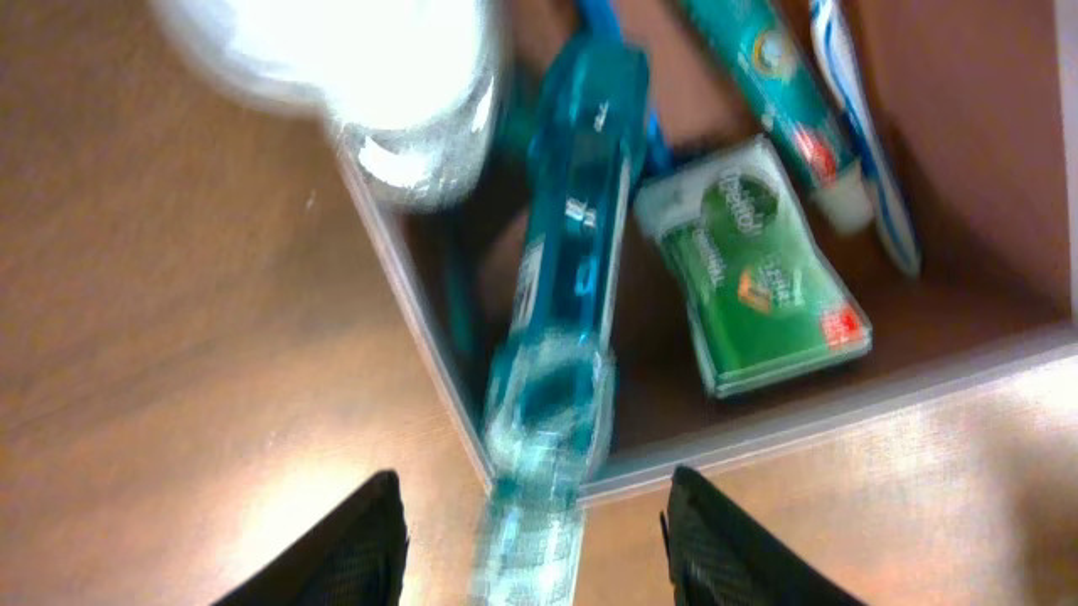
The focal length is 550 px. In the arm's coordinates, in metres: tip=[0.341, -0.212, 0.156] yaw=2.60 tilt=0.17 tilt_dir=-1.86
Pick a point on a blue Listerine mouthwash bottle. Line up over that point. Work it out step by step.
Blue Listerine mouthwash bottle: pixel (551, 369)
Going straight down, the gripper lands at: (547, 376)
Error right in the picture ≈ 0.002 m
Error up in the picture ≈ 0.001 m
Picture right, in the arm's axes = (cos(yaw), sin(yaw)) = (cos(2.60), sin(2.60)) = (-0.857, 0.516)
Picture up, in the arm's axes = (-sin(yaw), cos(yaw)) = (-0.516, -0.857)
Move = error right · picture right + error up · picture up = 0.002 · (-0.857, 0.516) + 0.001 · (-0.516, -0.857) = (-0.002, 0.000) m
Goal = tip + move = (0.341, -0.212) + (-0.002, 0.000) = (0.339, -0.212) m
Distance to move = √((-0.002)² + 0.000²) = 0.002 m
Lined up already (within 0.02 m)? 0.002 < 0.02, so yes
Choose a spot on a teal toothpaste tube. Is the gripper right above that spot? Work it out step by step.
Teal toothpaste tube: pixel (811, 143)
Going straight down, the gripper lands at: (547, 376)
Error right in the picture ≈ 0.104 m
Error up in the picture ≈ 0.059 m
Picture right, in the arm's axes = (cos(yaw), sin(yaw)) = (cos(2.60), sin(2.60)) = (-0.857, 0.516)
Picture up, in the arm's axes = (-sin(yaw), cos(yaw)) = (-0.516, -0.857)
Move = error right · picture right + error up · picture up = 0.104 · (-0.857, 0.516) + 0.059 · (-0.516, -0.857) = (-0.120, 0.003) m
Goal = tip + move = (0.341, -0.212) + (-0.120, 0.003) = (0.221, -0.209) m
Distance to move = √((-0.120)² + 0.003²) = 0.120 m
Lined up (within 0.02 m)? 0.120 ≥ 0.02, so no
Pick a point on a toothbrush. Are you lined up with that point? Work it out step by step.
Toothbrush: pixel (832, 41)
Going straight down, the gripper lands at: (547, 376)
Error right in the picture ≈ 0.108 m
Error up in the picture ≈ 0.098 m
Picture right, in the arm's axes = (cos(yaw), sin(yaw)) = (cos(2.60), sin(2.60)) = (-0.857, 0.516)
Picture up, in the arm's axes = (-sin(yaw), cos(yaw)) = (-0.516, -0.857)
Move = error right · picture right + error up · picture up = 0.108 · (-0.857, 0.516) + 0.098 · (-0.516, -0.857) = (-0.143, -0.028) m
Goal = tip + move = (0.341, -0.212) + (-0.143, -0.028) = (0.198, -0.240) m
Distance to move = √((-0.143)² + (-0.028)²) = 0.146 m
Lined up (within 0.02 m)? 0.146 ≥ 0.02, so no
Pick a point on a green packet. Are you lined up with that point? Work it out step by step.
Green packet: pixel (780, 325)
Going straight down, the gripper lands at: (547, 376)
Error right in the picture ≈ 0.081 m
Error up in the picture ≈ -0.003 m
Picture right, in the arm's axes = (cos(yaw), sin(yaw)) = (cos(2.60), sin(2.60)) = (-0.857, 0.516)
Picture up, in the arm's axes = (-sin(yaw), cos(yaw)) = (-0.516, -0.857)
Move = error right · picture right + error up · picture up = 0.081 · (-0.857, 0.516) + (-0.003) · (-0.516, -0.857) = (-0.068, 0.044) m
Goal = tip + move = (0.341, -0.212) + (-0.068, 0.044) = (0.273, -0.168) m
Distance to move = √((-0.068)² + 0.044²) = 0.081 m
Lined up (within 0.02 m)? 0.081 ≥ 0.02, so no
